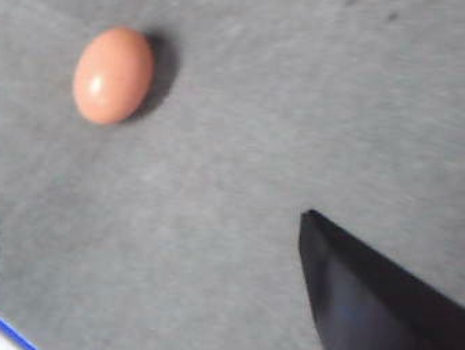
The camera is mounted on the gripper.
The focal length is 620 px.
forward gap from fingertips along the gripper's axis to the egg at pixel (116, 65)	22 cm
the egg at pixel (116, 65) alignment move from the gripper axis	2 cm to the left, 4 cm down
